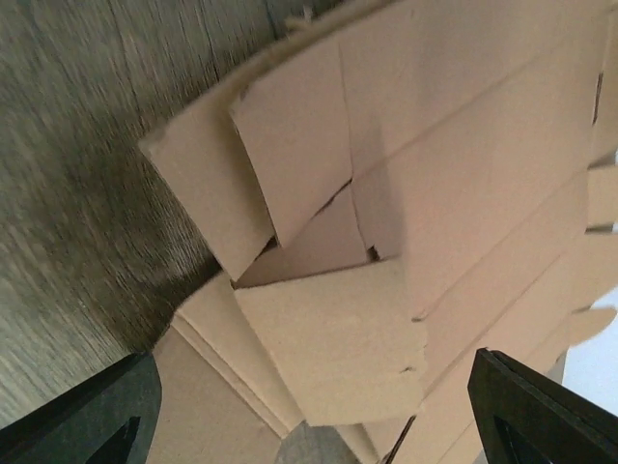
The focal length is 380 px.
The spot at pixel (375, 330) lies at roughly 0.120 m from the camera.
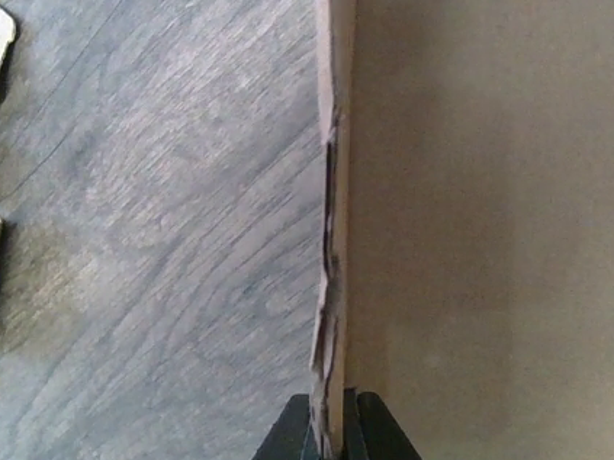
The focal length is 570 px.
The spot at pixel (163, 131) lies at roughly 0.271 m from the camera.
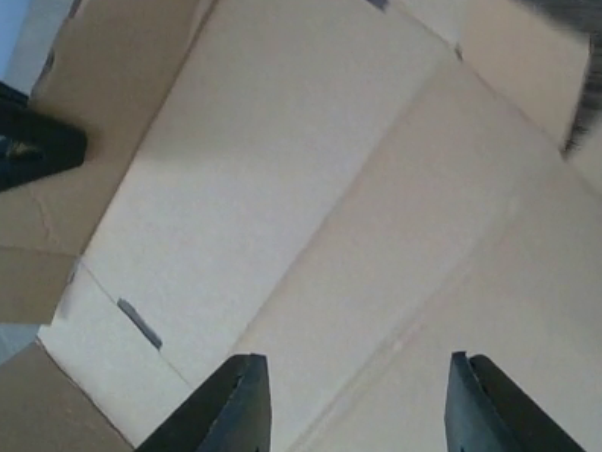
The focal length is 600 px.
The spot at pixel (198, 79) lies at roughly 0.260 m from the camera.
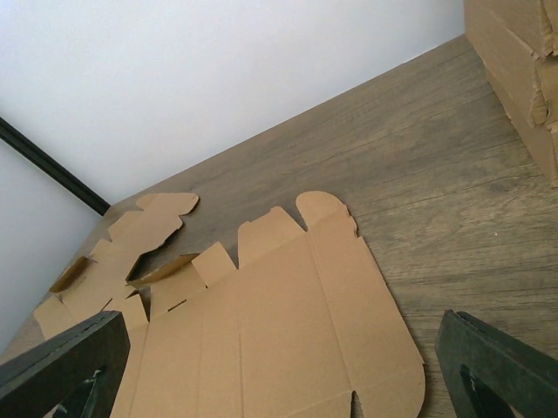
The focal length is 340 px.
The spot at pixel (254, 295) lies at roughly 0.348 m from the camera.
